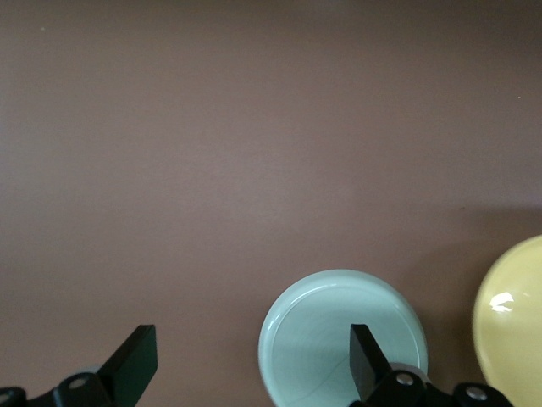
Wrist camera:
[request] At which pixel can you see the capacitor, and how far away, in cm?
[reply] This image doesn't seem to have a capacitor in it.
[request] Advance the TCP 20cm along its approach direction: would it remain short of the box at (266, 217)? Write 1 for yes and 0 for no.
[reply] I can't see the box here.
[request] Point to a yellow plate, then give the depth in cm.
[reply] (512, 326), 30.7cm
